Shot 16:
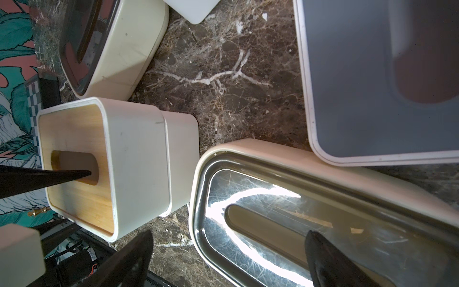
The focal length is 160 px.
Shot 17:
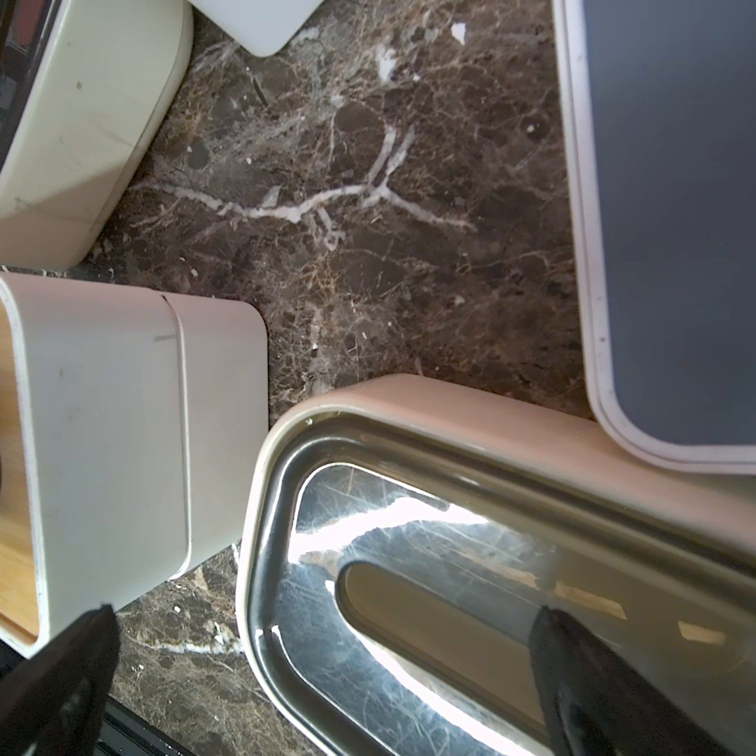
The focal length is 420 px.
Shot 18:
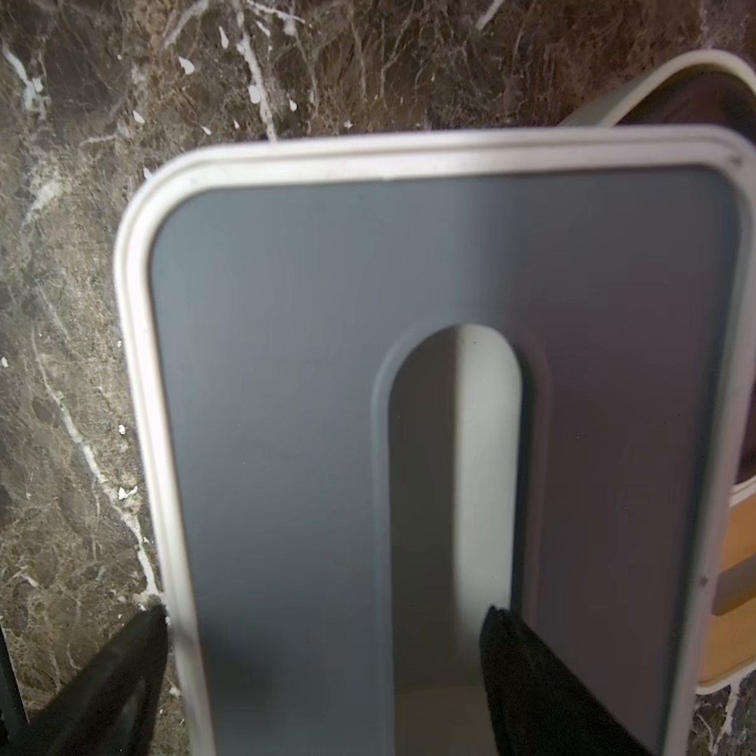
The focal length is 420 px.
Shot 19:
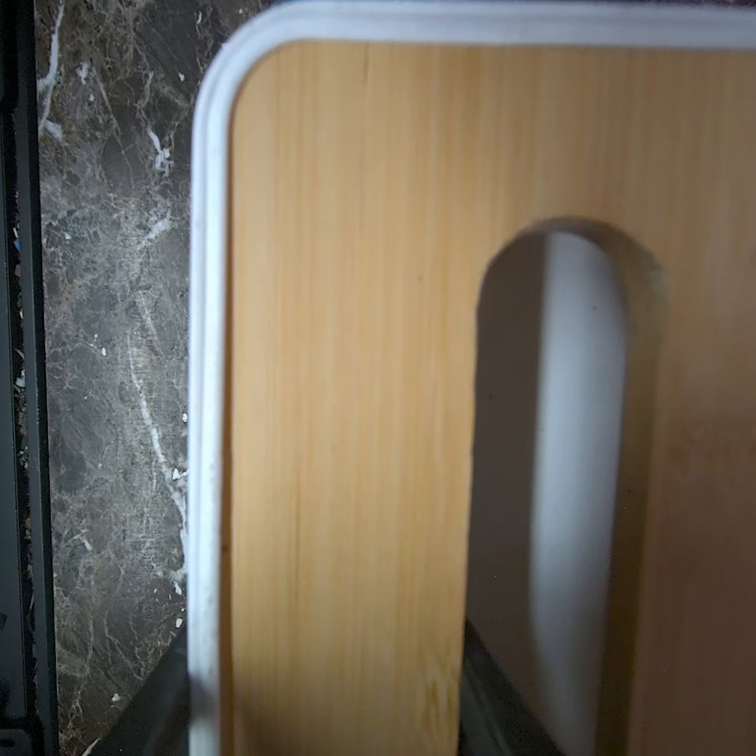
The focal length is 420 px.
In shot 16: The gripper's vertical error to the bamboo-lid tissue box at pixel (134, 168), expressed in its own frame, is 0.4 cm up.
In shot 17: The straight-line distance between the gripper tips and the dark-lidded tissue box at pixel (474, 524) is 4.9 cm.
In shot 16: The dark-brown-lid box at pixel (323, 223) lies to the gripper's right.
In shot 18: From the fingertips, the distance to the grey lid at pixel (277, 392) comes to 5.4 cm.
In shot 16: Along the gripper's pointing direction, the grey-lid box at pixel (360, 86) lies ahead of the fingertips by 4.3 cm.
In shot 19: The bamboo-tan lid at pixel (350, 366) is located 5.9 cm from the end effector's fingertips.
